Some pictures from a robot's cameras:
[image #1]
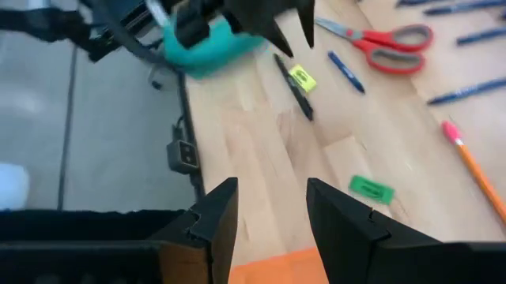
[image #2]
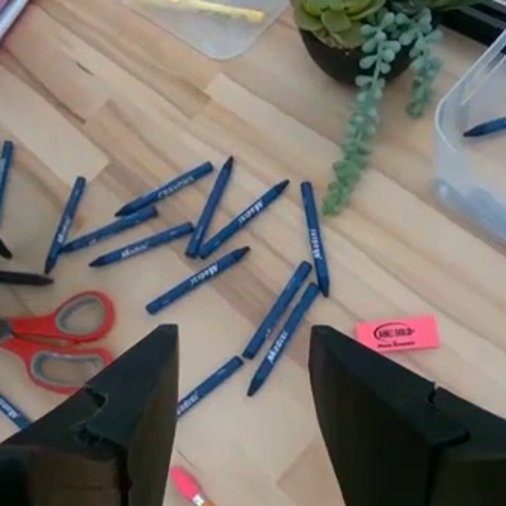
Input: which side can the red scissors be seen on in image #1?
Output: Right
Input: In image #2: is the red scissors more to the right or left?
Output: Left
